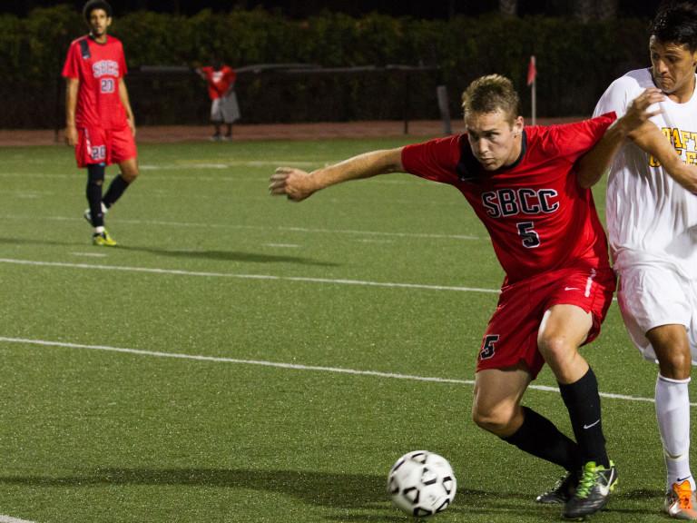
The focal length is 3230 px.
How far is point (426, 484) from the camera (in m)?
11.516
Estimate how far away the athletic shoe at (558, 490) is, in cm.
1196.9
